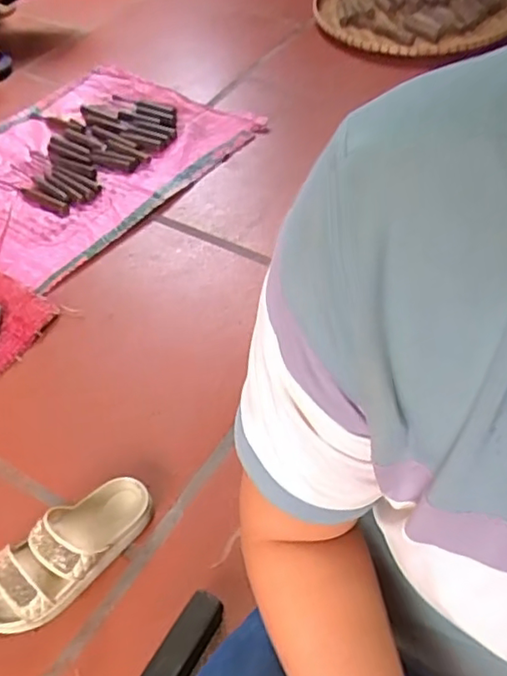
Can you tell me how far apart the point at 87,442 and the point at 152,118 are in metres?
0.749

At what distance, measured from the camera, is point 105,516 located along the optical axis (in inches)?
27.69

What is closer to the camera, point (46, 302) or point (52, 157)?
point (46, 302)

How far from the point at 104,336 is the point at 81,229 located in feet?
0.808

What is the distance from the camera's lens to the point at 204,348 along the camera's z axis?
89.3 cm

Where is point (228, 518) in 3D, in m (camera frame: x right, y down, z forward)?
(-0.030, 0.218, 0.709)

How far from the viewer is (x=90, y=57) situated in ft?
5.431

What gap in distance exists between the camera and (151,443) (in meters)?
0.796

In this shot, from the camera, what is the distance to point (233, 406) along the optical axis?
2.699 feet

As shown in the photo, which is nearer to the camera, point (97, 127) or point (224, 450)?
point (224, 450)

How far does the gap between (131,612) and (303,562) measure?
15.28 inches

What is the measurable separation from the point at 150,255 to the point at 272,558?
756 millimetres

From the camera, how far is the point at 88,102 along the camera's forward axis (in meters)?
1.332

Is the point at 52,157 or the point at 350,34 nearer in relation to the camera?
the point at 52,157

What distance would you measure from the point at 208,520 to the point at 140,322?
1.169 ft

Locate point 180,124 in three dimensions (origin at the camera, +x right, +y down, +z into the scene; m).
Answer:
(-0.147, -0.427, 1.242)

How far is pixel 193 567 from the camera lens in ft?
2.215

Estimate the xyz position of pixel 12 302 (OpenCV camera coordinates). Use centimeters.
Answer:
(-38.2, -5.6, 95.5)

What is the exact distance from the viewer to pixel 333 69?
53.28 inches

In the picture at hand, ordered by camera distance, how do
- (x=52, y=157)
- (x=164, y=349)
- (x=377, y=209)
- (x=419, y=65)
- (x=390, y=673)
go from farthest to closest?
(x=419, y=65)
(x=52, y=157)
(x=164, y=349)
(x=390, y=673)
(x=377, y=209)

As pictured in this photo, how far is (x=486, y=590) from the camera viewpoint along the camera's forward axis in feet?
0.915

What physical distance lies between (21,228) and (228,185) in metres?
0.379

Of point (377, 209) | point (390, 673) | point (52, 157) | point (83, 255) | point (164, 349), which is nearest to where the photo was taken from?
point (377, 209)
